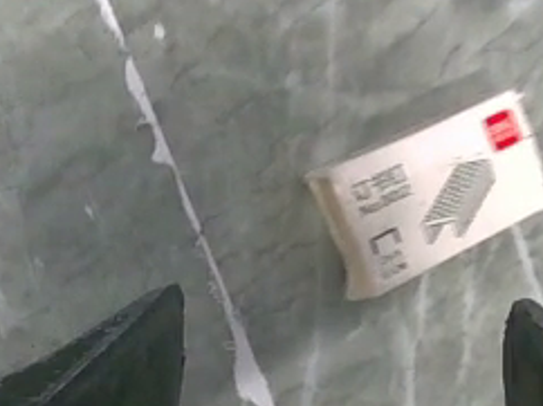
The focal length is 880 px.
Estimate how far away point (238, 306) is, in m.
0.196
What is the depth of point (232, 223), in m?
0.193
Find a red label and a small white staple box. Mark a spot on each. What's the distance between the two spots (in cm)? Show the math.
Red label: pixel (501, 126), depth ≈ 20.6 cm
Small white staple box: pixel (436, 191), depth ≈ 19.8 cm
Difference across the image ≈ 2.2 cm
Depth difference = 20.6 - 19.8 = 0.8 cm
Straight-line distance = √(difference across the image² + depth difference²) = √(2.2² + 0.8²) = 2.3 cm
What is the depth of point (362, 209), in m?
0.189
